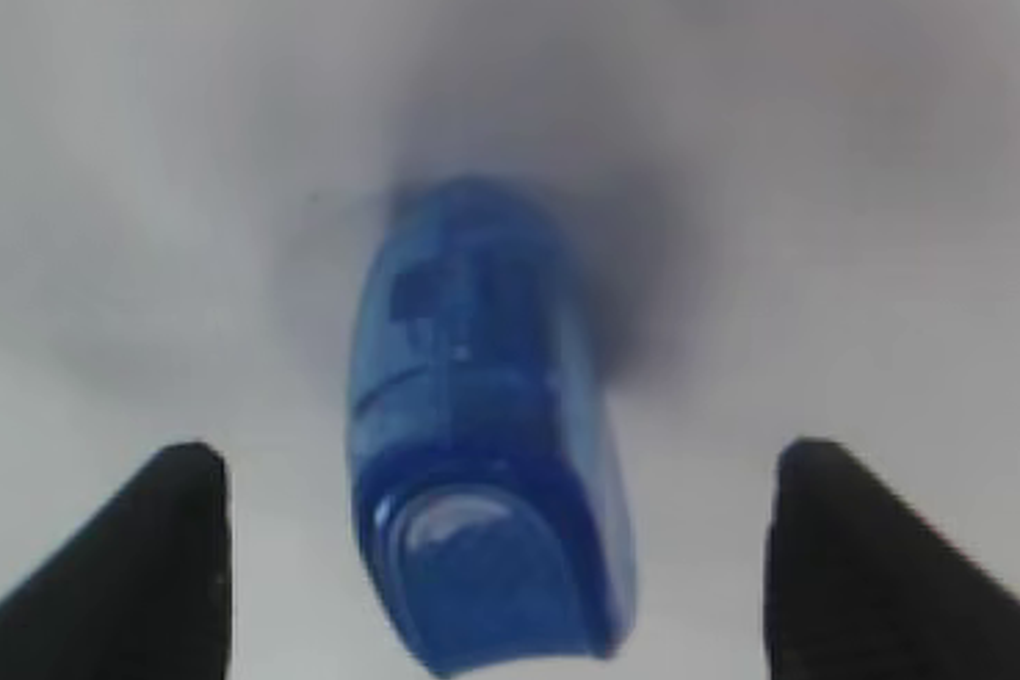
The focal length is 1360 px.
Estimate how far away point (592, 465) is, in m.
0.10
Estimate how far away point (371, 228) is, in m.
0.13
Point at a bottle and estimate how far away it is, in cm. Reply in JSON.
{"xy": [487, 498], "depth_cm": 9.8}
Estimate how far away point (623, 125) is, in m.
0.12
